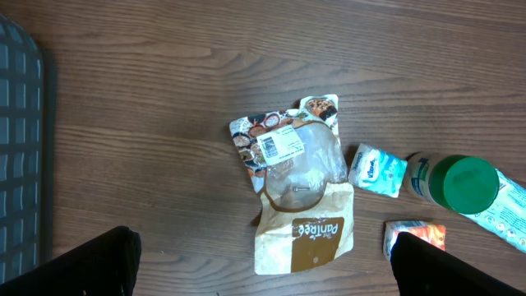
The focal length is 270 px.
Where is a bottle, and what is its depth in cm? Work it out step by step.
Position in the image: (454, 180)
Edge pixels: (445, 207), (458, 155)
Apparent size = sqrt((458 - 445)^2 + (207 - 155)^2) = 54 px
Actual size ≈ 6.1 cm
Distance = focal length * actual size / apparent size = 270 * 6.1 / 54 = 30.5 cm
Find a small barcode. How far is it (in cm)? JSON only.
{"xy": [271, 151], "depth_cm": 31.6}
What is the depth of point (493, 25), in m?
0.372
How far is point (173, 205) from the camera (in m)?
0.364
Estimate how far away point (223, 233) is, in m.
0.370
